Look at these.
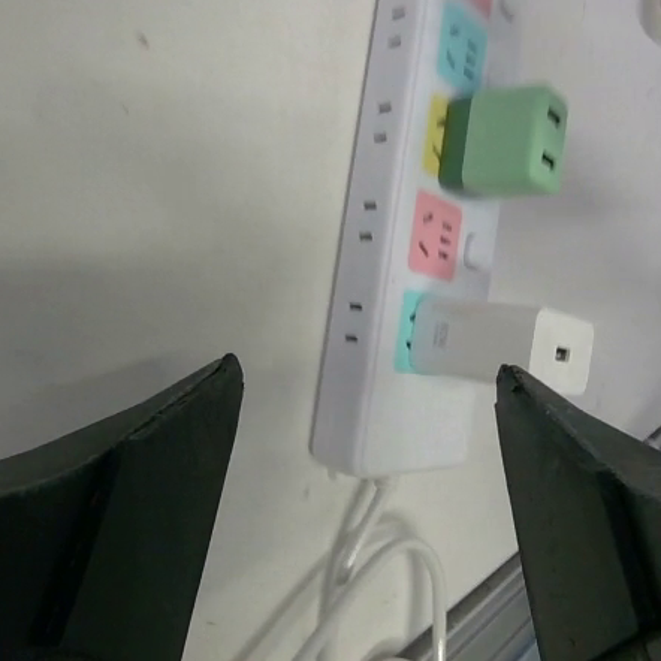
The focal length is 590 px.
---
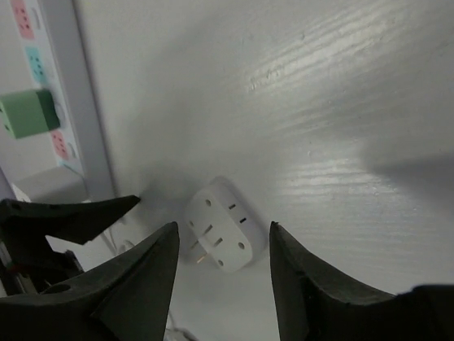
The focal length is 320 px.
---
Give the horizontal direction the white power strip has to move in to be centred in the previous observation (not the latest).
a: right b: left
b
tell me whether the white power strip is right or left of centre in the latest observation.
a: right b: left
b
